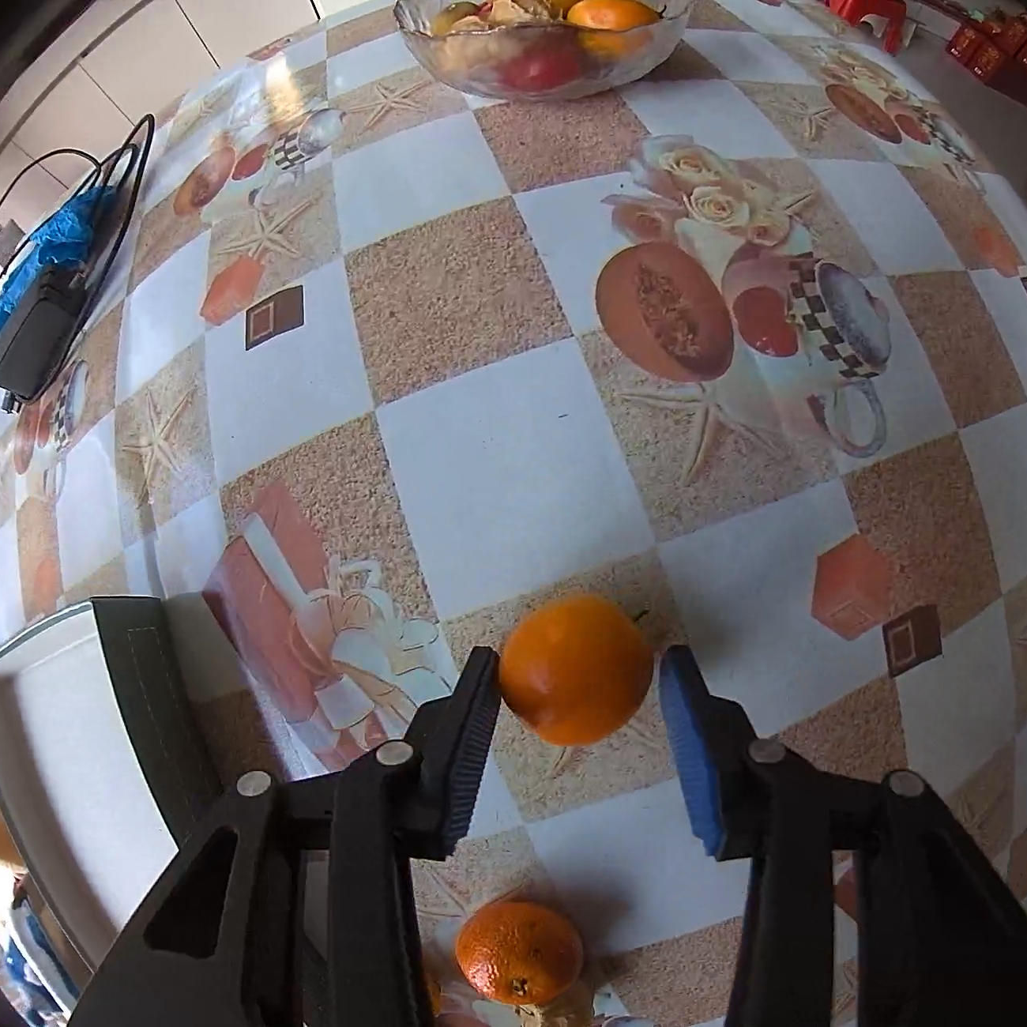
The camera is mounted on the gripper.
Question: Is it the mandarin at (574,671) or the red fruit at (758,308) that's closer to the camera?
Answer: the mandarin

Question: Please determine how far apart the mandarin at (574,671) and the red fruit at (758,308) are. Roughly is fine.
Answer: 5 inches

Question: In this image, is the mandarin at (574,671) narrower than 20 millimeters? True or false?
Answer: false

